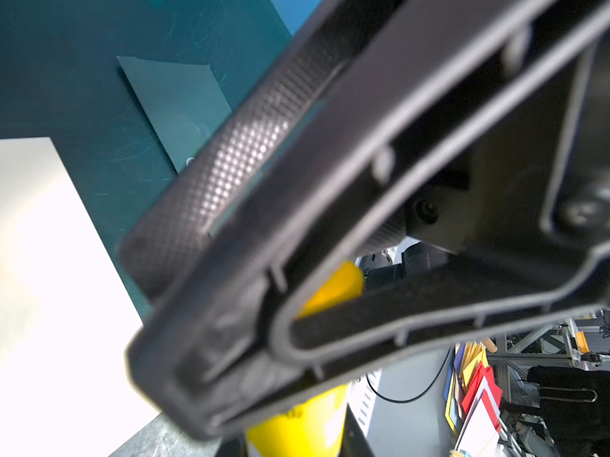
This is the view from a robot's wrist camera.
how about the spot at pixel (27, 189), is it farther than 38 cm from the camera No.
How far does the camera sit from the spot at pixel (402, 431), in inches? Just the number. 15.3
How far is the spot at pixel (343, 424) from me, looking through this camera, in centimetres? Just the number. 7.1
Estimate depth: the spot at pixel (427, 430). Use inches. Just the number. 17.3
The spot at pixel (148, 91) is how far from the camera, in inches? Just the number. 10.1
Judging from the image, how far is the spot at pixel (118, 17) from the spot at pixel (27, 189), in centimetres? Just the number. 18.8
